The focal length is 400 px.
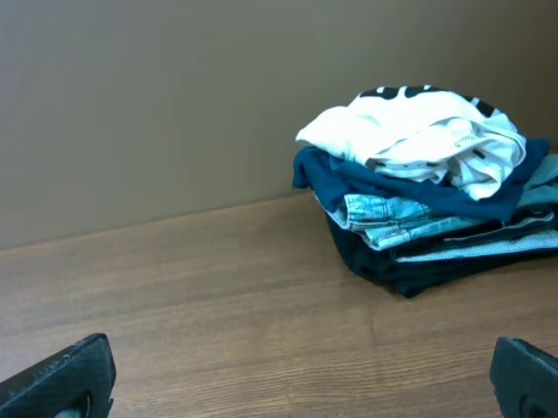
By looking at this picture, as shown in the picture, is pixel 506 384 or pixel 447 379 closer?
pixel 506 384

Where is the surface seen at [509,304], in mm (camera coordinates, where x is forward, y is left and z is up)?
(335, -207, -85)

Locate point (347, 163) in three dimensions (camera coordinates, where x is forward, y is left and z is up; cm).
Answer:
(41.1, -7.2, 4.8)

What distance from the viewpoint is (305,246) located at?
0.493m

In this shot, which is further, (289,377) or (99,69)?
(99,69)

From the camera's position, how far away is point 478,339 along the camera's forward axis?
1.017ft

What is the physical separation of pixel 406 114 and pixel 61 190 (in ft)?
1.691

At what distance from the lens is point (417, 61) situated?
1.766 ft

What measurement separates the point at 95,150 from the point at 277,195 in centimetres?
27.5

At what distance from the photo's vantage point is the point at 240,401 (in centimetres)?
31.1

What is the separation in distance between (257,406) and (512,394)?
25.6 cm

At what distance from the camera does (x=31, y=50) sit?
52.5 cm

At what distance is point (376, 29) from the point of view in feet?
1.697

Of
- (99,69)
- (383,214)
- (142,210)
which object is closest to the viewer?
(383,214)

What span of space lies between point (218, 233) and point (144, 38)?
0.274m

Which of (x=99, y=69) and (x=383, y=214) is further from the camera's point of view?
(x=99, y=69)

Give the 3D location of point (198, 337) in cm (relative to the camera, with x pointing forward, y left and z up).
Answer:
(38.7, 7.6, -12.4)

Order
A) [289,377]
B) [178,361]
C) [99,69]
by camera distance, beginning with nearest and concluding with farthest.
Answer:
[289,377] → [178,361] → [99,69]

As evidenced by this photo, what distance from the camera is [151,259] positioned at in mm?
545

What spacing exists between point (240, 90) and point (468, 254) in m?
0.366

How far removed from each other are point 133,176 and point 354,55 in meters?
0.371

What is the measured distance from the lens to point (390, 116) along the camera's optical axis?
0.428 meters

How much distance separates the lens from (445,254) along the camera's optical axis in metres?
0.379
